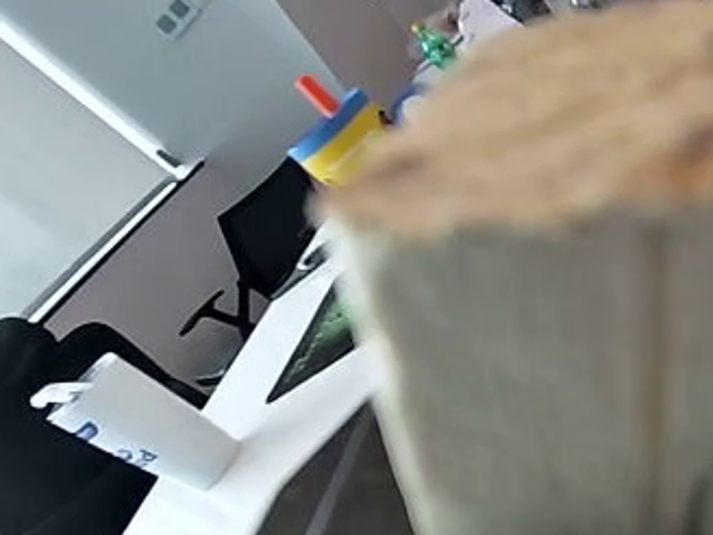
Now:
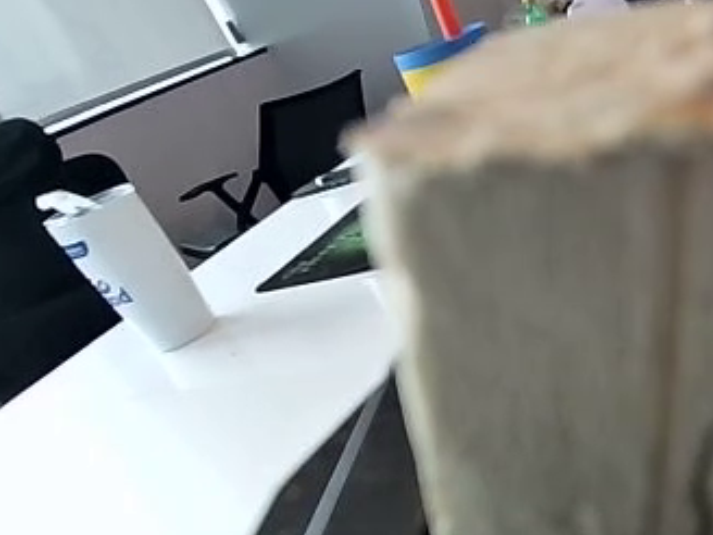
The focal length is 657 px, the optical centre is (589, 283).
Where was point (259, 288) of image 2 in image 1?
[269, 398]
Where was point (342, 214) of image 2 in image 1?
[321, 297]
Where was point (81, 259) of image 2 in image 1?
[95, 438]
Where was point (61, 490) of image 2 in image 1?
out of view
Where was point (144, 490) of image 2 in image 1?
out of view
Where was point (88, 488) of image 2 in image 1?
out of view
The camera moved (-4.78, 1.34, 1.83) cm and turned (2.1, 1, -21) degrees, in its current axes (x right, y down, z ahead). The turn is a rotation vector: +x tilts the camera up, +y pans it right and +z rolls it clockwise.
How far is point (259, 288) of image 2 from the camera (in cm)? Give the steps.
In image 1: (269, 398)
Lens distortion: small
Corrected for the turn = (269, 398) rotated by (-2.1, -1, 21) degrees = (229, 297)
Parallax in x = 229 - 259 = -30 px
Pixels from centre = 229 - 589 = -360 px
Depth = (focal length · move right - pixels from centre · move ahead) / parallax = (657 · (-4.78) - (-360) · 1.83) / (-30) = (-3140.46 - (-658.8)) / (-30) = -2481.66 / (-30) = 82.7 cm
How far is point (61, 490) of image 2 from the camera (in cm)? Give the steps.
In image 1: out of view, so can't triangulate
Depth ≈ 53.1 cm
